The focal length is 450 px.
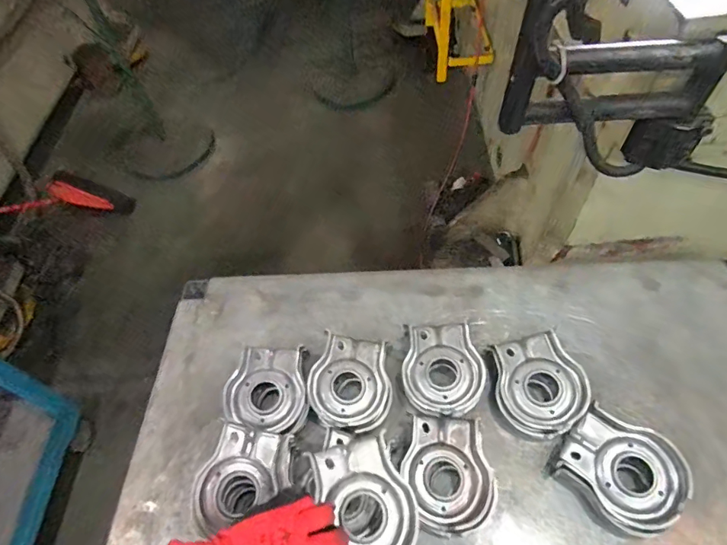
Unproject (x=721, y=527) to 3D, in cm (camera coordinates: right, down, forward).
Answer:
(39.7, 28.3, 49.9)

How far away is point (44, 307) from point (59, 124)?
1.138 metres

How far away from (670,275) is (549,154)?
1.933 feet

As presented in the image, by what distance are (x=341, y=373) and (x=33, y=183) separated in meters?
2.238

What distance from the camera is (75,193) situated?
1.969 meters

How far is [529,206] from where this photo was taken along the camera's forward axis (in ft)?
4.234

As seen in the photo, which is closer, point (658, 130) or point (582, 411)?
point (658, 130)

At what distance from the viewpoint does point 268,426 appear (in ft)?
1.913

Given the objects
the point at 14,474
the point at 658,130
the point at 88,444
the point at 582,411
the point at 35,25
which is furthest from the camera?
the point at 35,25

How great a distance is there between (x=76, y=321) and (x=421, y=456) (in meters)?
1.623

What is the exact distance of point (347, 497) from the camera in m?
0.454

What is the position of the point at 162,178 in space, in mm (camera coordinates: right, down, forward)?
(-970, -454, 2173)

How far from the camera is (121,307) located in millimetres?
1705

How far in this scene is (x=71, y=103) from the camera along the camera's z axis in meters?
2.375

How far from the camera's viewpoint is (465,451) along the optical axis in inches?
21.68

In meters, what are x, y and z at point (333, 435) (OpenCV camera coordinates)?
(-0.037, 0.199, 0.549)

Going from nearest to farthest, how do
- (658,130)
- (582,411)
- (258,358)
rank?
(658,130), (582,411), (258,358)

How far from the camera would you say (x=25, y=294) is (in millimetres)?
1707

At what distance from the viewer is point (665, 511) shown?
1.603 ft

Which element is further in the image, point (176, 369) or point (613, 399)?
point (176, 369)

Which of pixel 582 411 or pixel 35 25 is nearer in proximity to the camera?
pixel 582 411

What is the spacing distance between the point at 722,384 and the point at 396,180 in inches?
58.76

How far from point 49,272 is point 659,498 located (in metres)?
1.998
